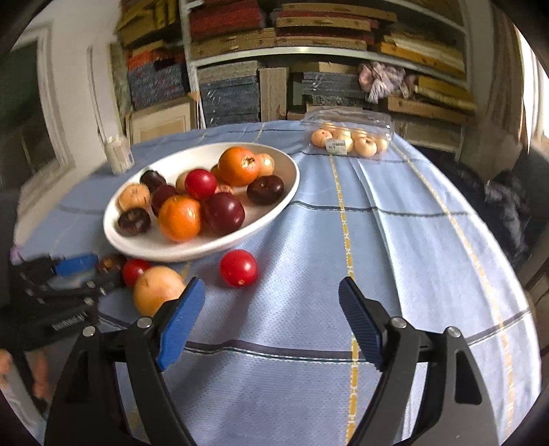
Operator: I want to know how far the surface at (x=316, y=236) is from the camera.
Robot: Somewhere near 0.209 m.
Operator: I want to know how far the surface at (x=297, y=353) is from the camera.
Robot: Somewhere near 0.125 m.
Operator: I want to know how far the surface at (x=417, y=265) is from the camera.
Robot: Somewhere near 0.165 m.
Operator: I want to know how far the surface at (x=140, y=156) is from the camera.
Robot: Somewhere near 0.478 m.
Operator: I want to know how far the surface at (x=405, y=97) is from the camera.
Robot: Somewhere near 0.864 m.
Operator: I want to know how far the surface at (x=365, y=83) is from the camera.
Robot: Somewhere near 0.917 m.
